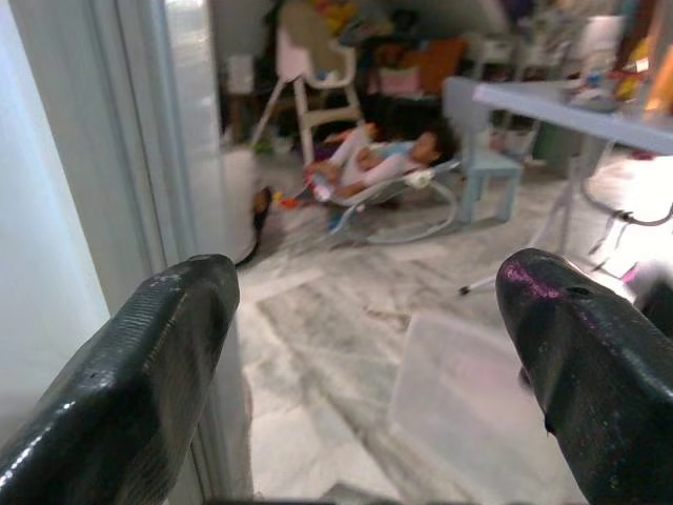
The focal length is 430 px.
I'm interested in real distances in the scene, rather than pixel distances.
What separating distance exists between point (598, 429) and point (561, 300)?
0.022 m

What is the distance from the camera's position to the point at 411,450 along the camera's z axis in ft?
3.372

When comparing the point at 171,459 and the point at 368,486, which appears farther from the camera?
the point at 368,486

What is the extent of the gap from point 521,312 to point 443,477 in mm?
1040

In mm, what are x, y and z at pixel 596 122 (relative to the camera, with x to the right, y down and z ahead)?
(598, -303, 985)

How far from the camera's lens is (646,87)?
1081 millimetres

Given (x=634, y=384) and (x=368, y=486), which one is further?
(x=368, y=486)

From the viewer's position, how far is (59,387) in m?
0.058

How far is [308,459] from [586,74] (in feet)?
4.054

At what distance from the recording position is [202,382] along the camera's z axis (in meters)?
0.079

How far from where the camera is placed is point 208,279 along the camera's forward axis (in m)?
0.083

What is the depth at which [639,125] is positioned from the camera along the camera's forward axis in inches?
36.95

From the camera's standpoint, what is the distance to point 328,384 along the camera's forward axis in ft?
3.891

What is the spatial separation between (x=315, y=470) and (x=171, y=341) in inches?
40.34

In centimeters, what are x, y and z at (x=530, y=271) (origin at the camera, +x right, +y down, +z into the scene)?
(4.1, 0.4, 9.0)

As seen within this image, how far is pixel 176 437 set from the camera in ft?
0.230

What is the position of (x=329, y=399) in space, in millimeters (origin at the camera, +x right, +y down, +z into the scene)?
(-27, 393, 1143)

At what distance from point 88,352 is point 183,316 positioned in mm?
15

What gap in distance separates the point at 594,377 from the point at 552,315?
1.4 cm

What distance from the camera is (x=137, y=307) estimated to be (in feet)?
0.231
